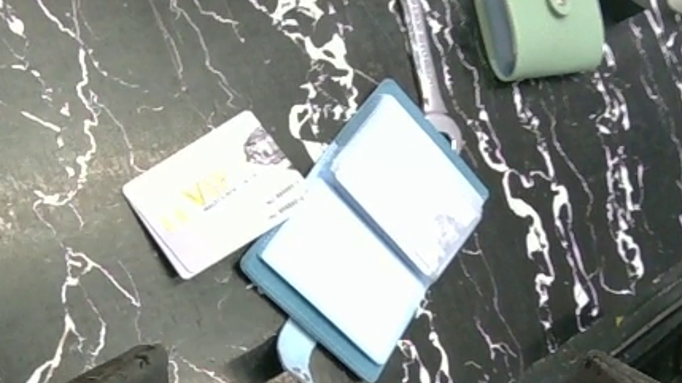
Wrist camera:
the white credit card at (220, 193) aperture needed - 5.8 centimeters
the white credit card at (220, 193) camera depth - 35.5 centimeters
